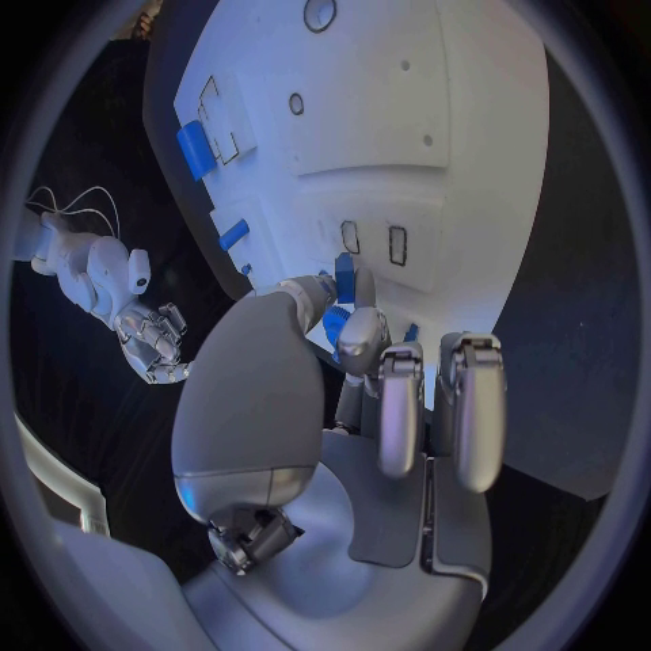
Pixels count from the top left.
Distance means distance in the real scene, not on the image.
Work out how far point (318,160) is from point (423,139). 7.0cm
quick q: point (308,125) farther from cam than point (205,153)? no
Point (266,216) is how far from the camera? 19.1cm
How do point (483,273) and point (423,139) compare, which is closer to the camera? point (423,139)
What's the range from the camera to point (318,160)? 10.8cm
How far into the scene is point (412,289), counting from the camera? 13.7cm
